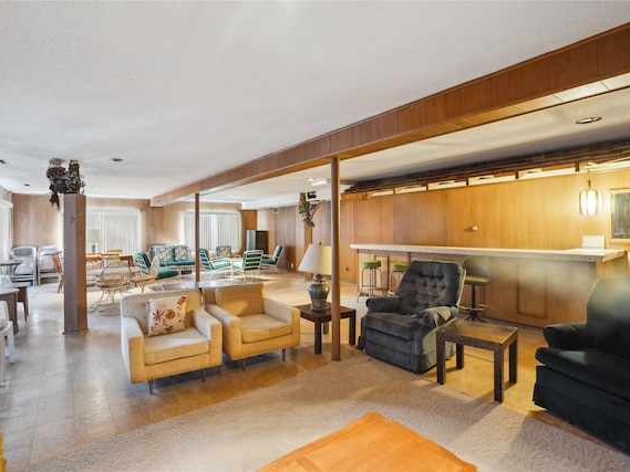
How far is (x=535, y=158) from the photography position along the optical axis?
4820mm

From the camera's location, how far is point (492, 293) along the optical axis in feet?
17.1

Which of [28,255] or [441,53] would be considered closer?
[441,53]

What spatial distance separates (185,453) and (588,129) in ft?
16.3

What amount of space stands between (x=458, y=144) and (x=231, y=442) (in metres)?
4.08

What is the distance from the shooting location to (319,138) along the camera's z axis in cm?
382

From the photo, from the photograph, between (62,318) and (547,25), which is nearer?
(547,25)

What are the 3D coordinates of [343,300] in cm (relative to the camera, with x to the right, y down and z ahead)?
(56, 127, 670)

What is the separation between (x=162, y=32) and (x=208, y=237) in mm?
10696

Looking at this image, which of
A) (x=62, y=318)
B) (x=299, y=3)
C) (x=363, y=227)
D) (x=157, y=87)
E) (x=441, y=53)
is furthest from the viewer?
(x=363, y=227)

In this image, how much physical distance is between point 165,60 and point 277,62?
69 centimetres

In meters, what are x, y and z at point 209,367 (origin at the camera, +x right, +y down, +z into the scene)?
(-1.07, 1.34, 3.40)

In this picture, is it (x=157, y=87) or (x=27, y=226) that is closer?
(x=157, y=87)

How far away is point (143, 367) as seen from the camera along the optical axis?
2872 millimetres

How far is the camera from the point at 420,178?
6264 millimetres

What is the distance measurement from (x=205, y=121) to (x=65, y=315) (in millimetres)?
3675

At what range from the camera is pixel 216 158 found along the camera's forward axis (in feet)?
16.3

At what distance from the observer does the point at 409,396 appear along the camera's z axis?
295 centimetres

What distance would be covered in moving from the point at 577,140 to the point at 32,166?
25.6ft

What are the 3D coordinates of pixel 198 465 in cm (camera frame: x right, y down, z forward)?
(-72, 142, 206)

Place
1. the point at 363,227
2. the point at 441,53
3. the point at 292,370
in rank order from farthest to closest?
the point at 363,227, the point at 292,370, the point at 441,53

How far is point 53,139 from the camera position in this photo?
375 cm

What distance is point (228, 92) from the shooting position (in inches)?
101
